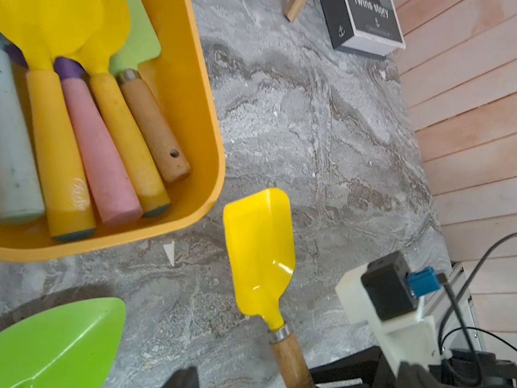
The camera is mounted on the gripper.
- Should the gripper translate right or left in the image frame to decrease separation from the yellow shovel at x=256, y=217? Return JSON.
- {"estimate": "left"}
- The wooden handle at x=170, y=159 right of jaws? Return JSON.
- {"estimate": false}
